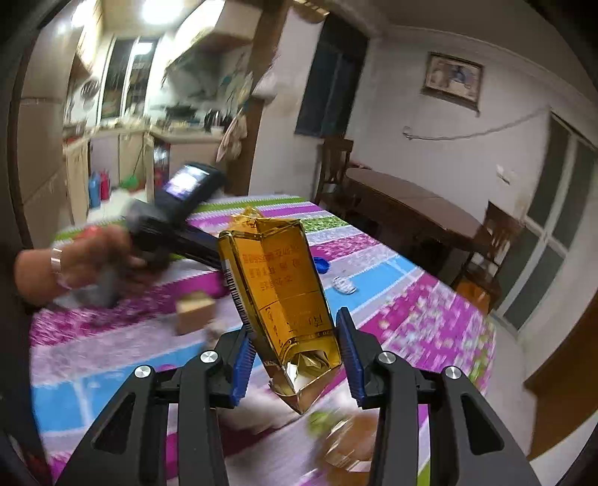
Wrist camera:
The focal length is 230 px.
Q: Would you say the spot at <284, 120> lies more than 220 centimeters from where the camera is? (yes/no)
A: no
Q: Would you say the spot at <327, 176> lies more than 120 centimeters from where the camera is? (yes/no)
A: yes
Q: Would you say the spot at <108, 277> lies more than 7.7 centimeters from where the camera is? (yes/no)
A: yes
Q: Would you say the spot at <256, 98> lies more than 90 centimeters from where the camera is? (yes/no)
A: yes
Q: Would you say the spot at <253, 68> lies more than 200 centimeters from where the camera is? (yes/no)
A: no
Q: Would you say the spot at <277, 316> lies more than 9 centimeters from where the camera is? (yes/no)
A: yes
